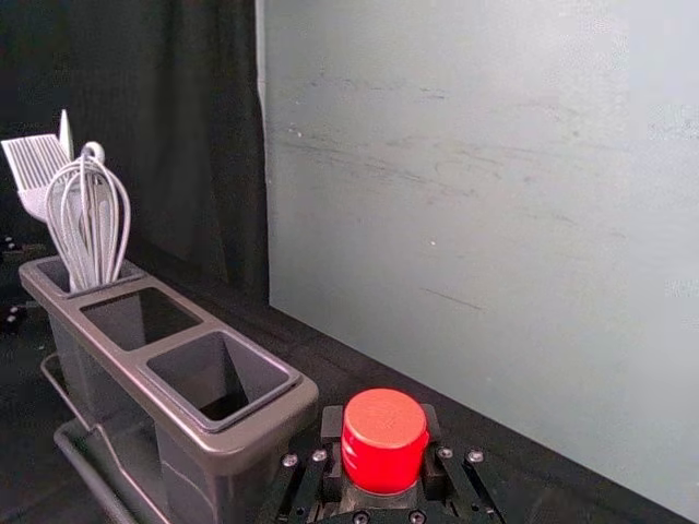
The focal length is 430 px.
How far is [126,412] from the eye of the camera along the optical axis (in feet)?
1.054

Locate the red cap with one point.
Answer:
(384,438)

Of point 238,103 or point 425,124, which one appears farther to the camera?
point 238,103

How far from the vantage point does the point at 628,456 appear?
65.0 cm

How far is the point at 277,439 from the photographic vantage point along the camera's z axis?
0.185 meters

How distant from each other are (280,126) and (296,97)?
0.075 meters

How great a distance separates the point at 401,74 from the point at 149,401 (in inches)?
25.64

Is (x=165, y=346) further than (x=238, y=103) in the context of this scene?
No

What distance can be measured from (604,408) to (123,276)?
68.7 centimetres

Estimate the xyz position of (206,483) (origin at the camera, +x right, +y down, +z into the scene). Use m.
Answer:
(-0.065, 0.101, 0.195)

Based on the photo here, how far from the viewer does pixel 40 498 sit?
31.0 cm

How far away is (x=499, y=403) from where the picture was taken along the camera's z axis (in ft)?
2.502

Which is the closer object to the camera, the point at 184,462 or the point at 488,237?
the point at 184,462

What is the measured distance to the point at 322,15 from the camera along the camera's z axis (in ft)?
2.476

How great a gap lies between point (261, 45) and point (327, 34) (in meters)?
0.163

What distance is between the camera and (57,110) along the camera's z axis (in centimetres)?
72.1

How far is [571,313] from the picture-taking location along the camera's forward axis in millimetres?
640

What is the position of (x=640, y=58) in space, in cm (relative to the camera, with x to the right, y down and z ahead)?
(34.6, -24.3, 50.5)
